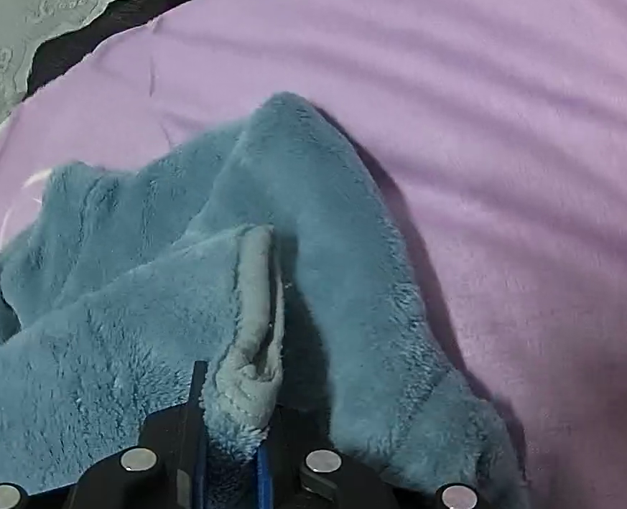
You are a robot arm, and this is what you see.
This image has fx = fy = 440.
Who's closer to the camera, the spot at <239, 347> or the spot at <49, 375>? the spot at <239, 347>
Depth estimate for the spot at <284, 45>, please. ~0.185 meters
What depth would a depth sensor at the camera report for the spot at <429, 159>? ~0.140 meters
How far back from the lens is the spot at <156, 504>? ~0.066 meters
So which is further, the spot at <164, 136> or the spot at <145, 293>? the spot at <164, 136>
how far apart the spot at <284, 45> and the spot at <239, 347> ~0.145 meters
